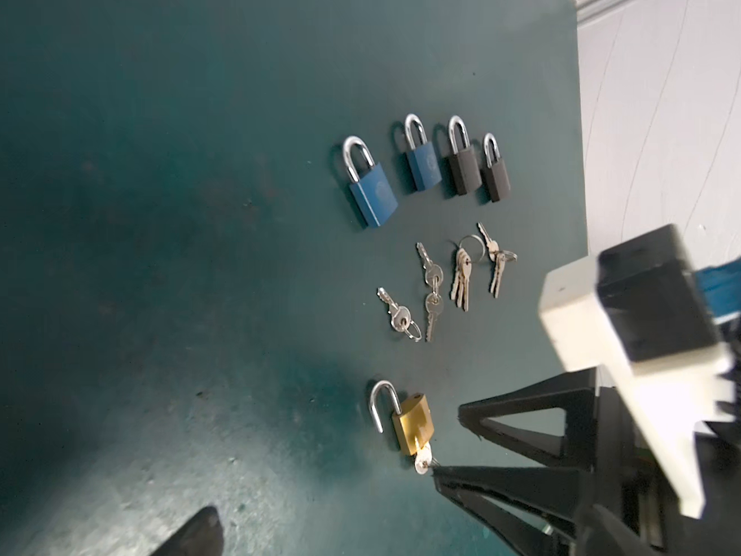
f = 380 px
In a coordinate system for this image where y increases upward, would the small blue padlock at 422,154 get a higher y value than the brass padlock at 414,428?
Yes
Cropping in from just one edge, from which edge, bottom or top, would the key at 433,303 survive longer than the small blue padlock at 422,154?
Top
